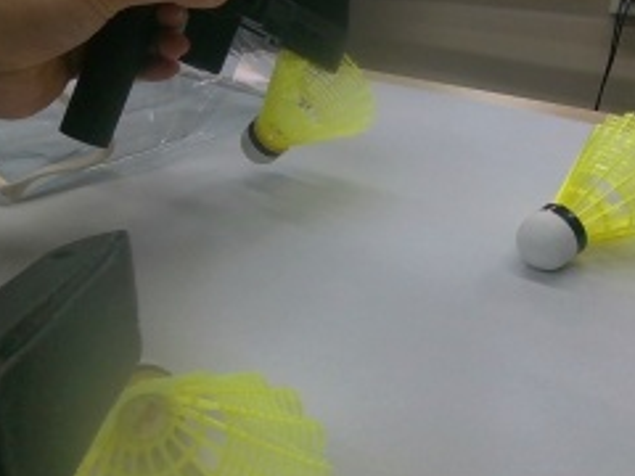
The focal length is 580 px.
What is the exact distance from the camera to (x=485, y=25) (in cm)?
172.6

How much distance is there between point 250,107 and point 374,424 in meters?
0.35

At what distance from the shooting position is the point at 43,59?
0.787 ft

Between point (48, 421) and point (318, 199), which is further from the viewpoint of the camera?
point (318, 199)

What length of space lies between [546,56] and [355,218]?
61.52 inches

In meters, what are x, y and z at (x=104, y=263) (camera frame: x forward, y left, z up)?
(0.078, 0.028, -0.003)

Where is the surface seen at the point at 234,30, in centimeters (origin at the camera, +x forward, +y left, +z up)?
(28.2, 4.1, 10.3)

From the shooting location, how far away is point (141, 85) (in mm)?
552

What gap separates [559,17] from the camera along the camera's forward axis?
1.56 metres

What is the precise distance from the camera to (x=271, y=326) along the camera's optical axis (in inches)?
9.20

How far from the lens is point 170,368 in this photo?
0.22 m

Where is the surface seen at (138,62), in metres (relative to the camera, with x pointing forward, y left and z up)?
(0.279, 0.086, 0.085)

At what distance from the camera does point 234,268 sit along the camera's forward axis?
273 mm

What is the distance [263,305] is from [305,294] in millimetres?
19

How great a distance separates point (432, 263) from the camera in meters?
0.27

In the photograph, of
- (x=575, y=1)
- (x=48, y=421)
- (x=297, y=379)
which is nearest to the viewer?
(x=48, y=421)

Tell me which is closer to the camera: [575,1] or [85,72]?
[85,72]

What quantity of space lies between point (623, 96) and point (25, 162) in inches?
62.32

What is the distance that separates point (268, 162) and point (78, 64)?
0.11m

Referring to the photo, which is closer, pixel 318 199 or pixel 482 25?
pixel 318 199

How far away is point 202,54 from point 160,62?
2.1 cm

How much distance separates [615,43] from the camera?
58.45 inches

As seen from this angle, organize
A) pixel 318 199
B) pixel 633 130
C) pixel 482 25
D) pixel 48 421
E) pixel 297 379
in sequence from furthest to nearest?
pixel 482 25 > pixel 318 199 > pixel 633 130 > pixel 297 379 > pixel 48 421
